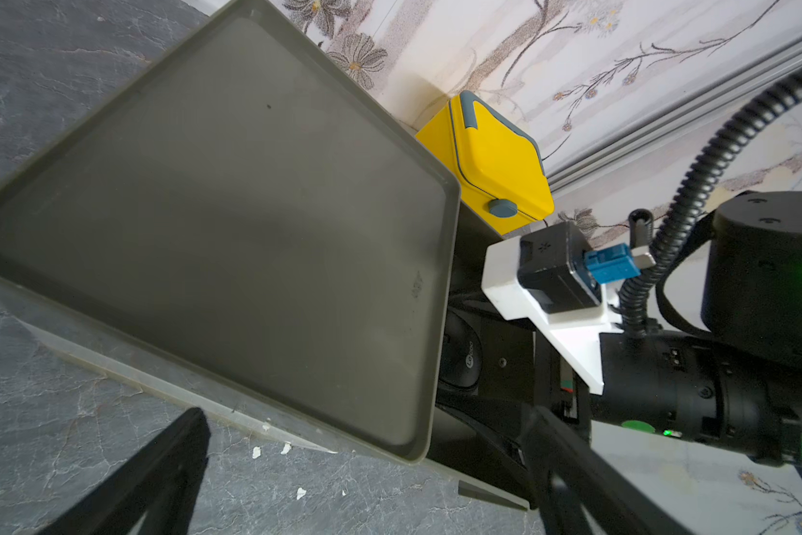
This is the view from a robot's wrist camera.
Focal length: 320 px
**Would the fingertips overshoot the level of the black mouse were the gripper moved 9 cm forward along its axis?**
No.

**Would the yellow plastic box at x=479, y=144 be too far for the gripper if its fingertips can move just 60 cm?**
No.

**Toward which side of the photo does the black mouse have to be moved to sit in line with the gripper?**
left

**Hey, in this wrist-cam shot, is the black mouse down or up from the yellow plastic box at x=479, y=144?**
down

